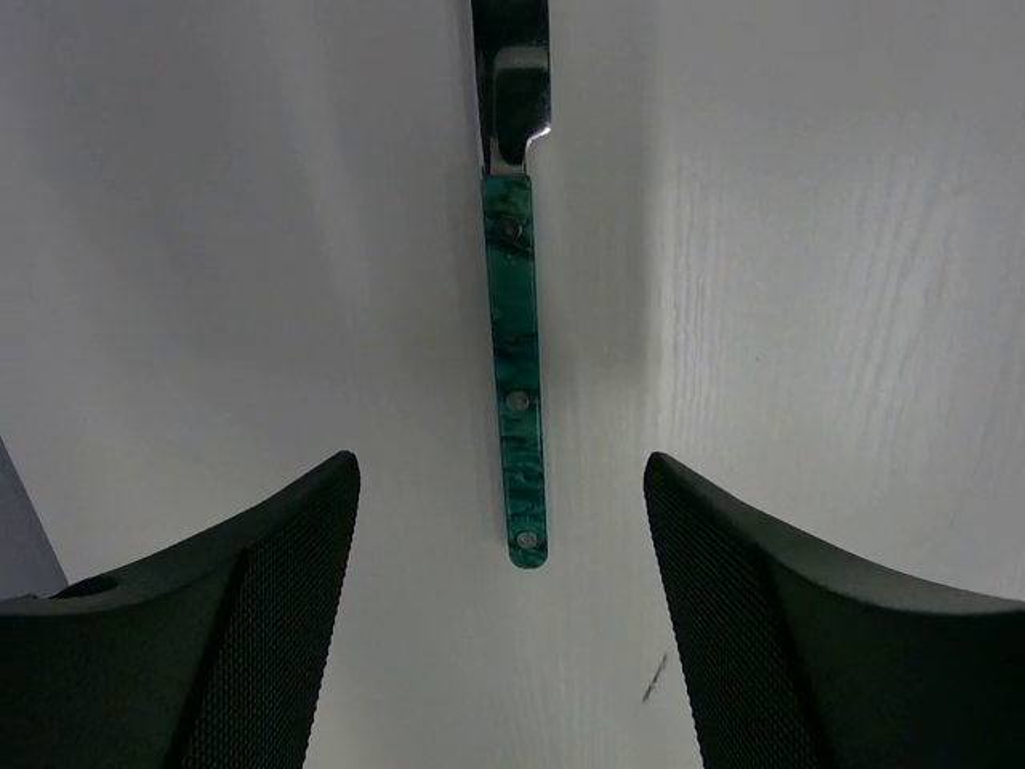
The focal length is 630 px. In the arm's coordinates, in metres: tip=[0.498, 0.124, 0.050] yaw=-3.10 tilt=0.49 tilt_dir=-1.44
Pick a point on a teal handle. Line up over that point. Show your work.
Teal handle: pixel (516, 386)
Where the gripper would land: (505, 417)
Error right in the picture ≈ 0.003 m
Error up in the picture ≈ 0.010 m
Picture right, in the arm's axes = (cos(yaw), sin(yaw)) = (cos(-3.10), sin(-3.10)) = (-0.999, -0.042)
Picture up, in the arm's axes = (-sin(yaw), cos(yaw)) = (0.042, -0.999)
Move = error right × picture right + error up × picture up = 0.003 × (-0.999, -0.042) + 0.010 × (0.042, -0.999) = (-0.003, -0.010) m
New position = tip + move = (0.498, 0.124) + (-0.003, -0.010) = (0.495, 0.114) m
Length of the move = √((-0.003)² + (-0.010)²) = 0.010 m
Lined up before moving (within 0.02 m)? 0.010 < 0.02, so yes
